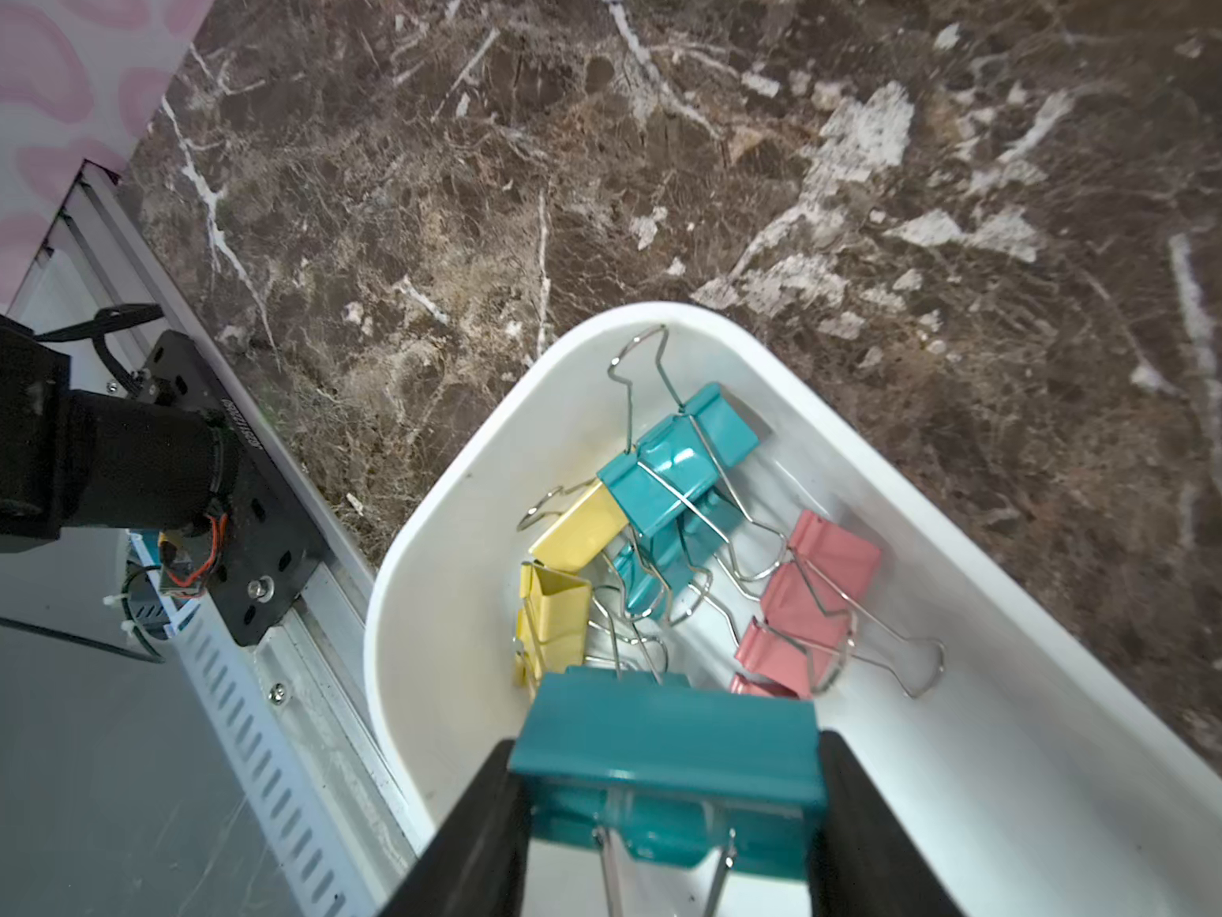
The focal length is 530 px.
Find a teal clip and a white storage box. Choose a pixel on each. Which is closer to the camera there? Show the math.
Teal clip: at (669, 763), depth ~ 7.1 cm
White storage box: at (1074, 825), depth ~ 15.2 cm
Depths: 7.1 < 15.2
Closer: teal clip
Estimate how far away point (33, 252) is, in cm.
43.6
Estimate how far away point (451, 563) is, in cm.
18.5
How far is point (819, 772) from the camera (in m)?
0.070
